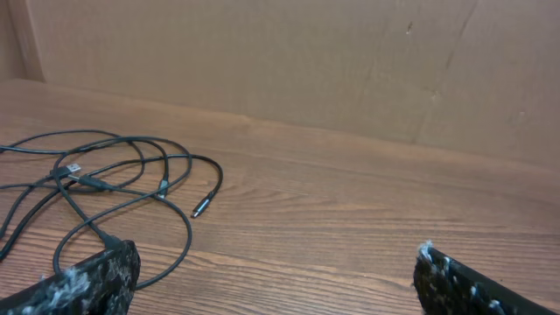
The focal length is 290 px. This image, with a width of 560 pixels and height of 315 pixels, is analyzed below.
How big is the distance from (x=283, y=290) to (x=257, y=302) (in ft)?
0.091

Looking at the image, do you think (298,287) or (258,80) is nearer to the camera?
(298,287)

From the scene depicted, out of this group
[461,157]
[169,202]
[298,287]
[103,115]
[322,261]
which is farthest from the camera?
[461,157]

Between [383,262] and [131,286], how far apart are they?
294 mm

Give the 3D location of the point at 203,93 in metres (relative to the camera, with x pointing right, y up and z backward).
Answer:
(-0.164, 0.138, -0.602)

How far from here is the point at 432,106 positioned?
598 mm

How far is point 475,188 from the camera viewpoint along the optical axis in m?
0.507

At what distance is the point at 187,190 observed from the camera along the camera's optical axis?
0.375 m

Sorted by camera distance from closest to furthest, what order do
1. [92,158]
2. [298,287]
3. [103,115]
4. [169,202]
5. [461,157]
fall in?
[298,287]
[169,202]
[92,158]
[103,115]
[461,157]

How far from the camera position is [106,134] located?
462 millimetres

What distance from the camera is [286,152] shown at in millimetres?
506

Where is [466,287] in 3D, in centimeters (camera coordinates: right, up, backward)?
(4.6, -3.2, -7.0)

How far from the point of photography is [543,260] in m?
0.368

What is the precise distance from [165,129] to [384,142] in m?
0.447

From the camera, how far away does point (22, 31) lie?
56.3 centimetres

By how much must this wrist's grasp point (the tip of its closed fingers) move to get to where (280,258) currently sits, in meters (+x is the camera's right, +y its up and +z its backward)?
(0.001, -0.073, -0.208)

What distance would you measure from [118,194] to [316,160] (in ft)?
1.001

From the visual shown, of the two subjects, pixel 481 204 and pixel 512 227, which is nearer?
pixel 512 227

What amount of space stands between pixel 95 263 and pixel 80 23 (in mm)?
654

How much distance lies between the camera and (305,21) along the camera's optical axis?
0.531 m

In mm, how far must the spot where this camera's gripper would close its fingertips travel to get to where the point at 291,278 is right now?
209

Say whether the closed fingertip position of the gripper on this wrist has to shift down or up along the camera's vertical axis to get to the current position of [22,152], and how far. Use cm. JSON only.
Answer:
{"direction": "up", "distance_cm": 4.2}

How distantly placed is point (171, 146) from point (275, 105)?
0.242 meters

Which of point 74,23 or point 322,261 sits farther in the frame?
point 74,23

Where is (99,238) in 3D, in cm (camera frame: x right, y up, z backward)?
(-18.5, -8.2, -28.7)

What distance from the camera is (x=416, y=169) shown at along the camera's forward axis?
0.533 meters

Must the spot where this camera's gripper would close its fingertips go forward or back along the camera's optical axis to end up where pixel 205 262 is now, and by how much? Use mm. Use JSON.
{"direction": "forward", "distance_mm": 189}
